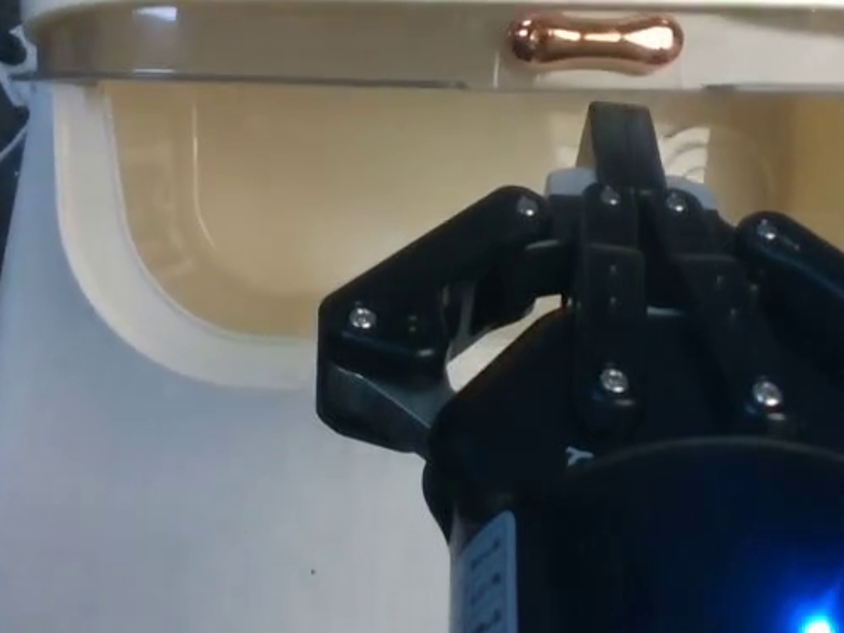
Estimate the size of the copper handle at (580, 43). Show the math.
Actual size ~ 4.4 cm
Endpoints: (508, 42), (682, 45)
Apparent size = sqrt((682 - 508)**2 + (45 - 42)**2) = 174 px
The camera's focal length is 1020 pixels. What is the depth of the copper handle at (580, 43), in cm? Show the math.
Depth = focal length * actual size / apparent size = 1020 * 4.4 / 174 = 25.8 cm
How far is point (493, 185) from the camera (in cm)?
52.6
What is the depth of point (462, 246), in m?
0.173
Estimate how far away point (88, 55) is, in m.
0.265
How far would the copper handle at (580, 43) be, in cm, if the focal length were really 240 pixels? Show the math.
Depth = focal length * actual size / apparent size = 240 * 4.4 / 174 = 6.1 cm
